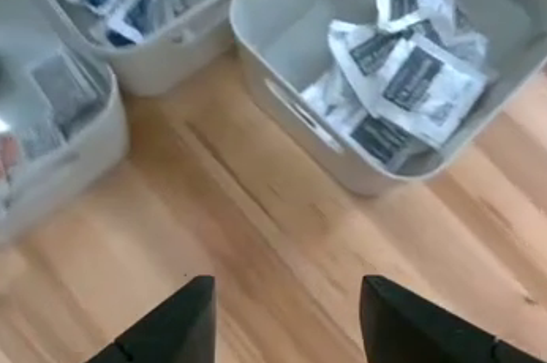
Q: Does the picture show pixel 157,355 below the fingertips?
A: yes
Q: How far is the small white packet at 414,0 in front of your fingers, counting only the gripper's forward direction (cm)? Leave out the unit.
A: 26.2
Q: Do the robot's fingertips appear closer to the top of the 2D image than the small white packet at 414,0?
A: no
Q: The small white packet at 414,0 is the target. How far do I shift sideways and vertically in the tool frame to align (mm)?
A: right: 98, up: 64
